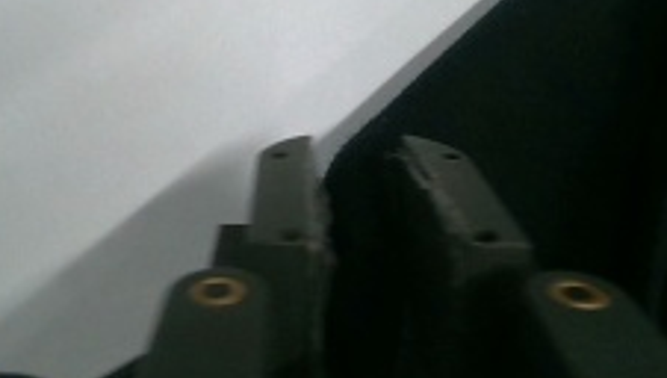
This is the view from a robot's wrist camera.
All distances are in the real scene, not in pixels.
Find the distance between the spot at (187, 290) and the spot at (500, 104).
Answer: approximately 81 mm
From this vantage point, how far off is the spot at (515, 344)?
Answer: approximately 70 mm
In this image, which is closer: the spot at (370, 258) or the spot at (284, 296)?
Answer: the spot at (284, 296)
